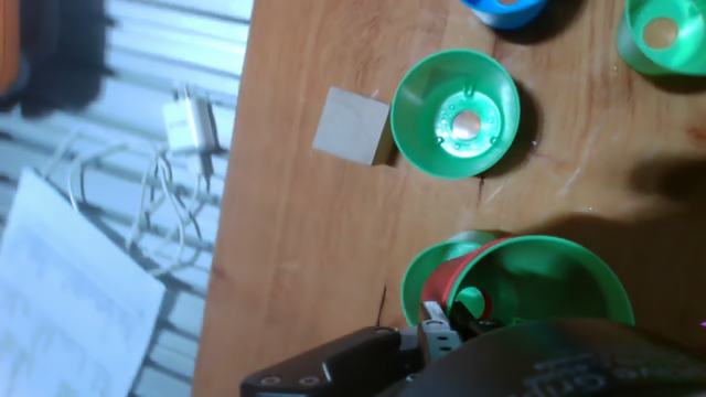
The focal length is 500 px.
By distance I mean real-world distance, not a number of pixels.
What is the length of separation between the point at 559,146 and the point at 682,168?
0.08 meters

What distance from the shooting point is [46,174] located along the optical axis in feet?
1.71

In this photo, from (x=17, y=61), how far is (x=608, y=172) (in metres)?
0.47

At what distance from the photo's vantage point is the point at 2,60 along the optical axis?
39.1cm

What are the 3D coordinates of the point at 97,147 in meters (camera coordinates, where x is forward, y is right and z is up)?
(0.497, -0.260, 0.053)

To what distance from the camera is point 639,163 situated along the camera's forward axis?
1.163 feet

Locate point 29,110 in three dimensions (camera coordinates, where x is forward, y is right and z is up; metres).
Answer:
(0.520, -0.344, 0.093)

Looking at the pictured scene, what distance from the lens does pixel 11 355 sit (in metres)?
0.56

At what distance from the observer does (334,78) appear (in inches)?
16.34

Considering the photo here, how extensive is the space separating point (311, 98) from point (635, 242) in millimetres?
273

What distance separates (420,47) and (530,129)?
10.5cm

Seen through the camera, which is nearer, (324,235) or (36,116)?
(324,235)

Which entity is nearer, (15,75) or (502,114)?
(502,114)

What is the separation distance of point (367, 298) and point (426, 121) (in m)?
0.16

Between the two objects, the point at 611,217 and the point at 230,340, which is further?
the point at 230,340

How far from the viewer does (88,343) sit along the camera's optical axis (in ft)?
1.71

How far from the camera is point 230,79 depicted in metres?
0.45

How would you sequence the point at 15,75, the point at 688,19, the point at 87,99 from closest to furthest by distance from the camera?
the point at 688,19, the point at 15,75, the point at 87,99

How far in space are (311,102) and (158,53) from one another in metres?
0.16

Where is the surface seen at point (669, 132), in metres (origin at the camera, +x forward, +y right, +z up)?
(0.347, 0.214, 0.047)

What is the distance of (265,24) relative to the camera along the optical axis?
42.8 cm

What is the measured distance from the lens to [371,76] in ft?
1.33

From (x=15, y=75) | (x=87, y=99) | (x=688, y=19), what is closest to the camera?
(x=688, y=19)
